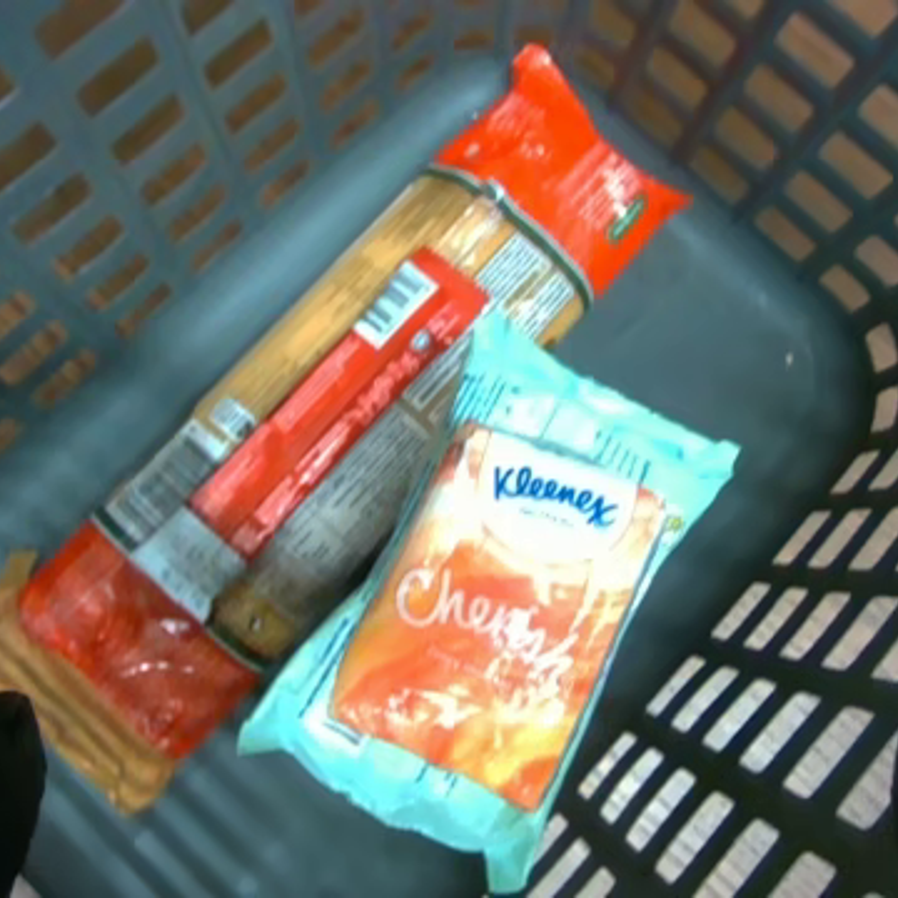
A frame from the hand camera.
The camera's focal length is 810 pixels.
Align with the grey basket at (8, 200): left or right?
left
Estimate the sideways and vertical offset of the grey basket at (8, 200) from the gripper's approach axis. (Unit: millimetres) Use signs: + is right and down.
(-120, -38)
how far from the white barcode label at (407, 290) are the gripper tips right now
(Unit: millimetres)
215
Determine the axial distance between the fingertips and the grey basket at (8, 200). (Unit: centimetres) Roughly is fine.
15
